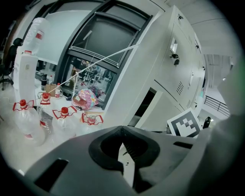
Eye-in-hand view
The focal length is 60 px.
Estimate depth: point (83, 50). [mm]
It's about 587 millimeters away.
Estimate depth: point (75, 62). [mm]
It's about 743 millimeters away.
Estimate depth: point (137, 89). [mm]
It's about 219 millimeters away.
Estimate depth: point (111, 61). [mm]
It's about 731 millimeters away.
Estimate depth: point (75, 130). [mm]
It's about 408 millimeters away.
